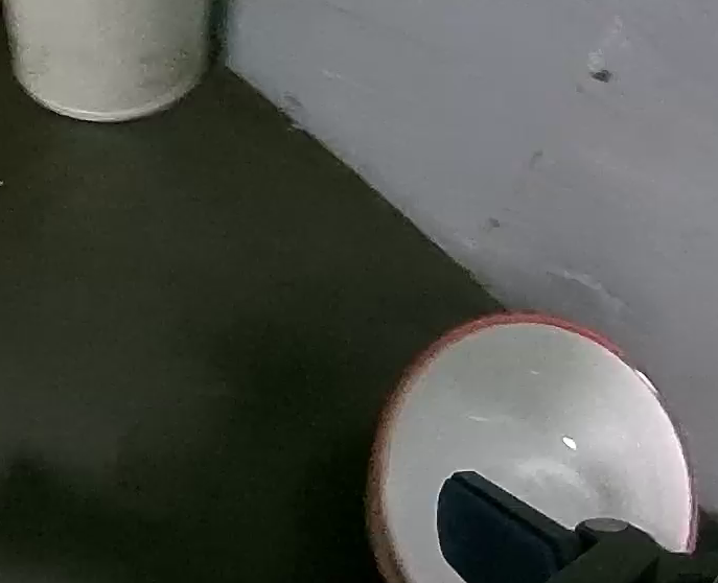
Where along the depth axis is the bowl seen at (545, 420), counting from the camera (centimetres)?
18.6 cm or so.
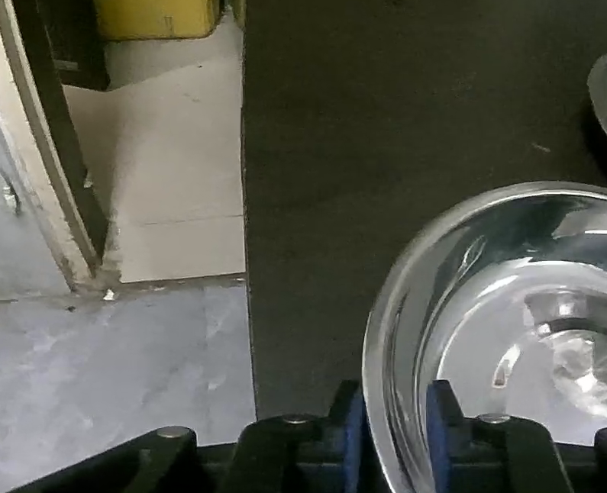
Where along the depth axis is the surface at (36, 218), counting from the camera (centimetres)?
90.7 cm or so.
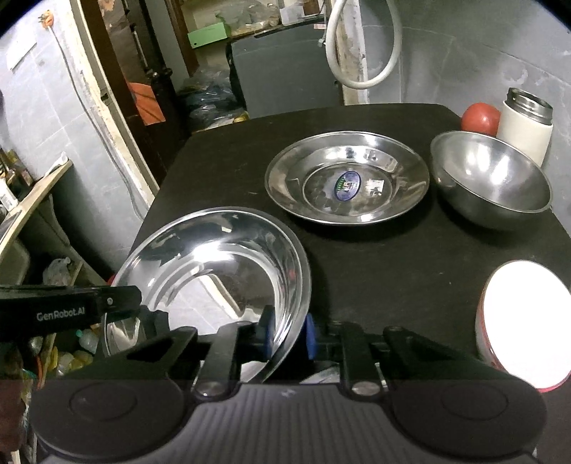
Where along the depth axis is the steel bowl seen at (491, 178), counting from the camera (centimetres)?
20.2 cm or so.
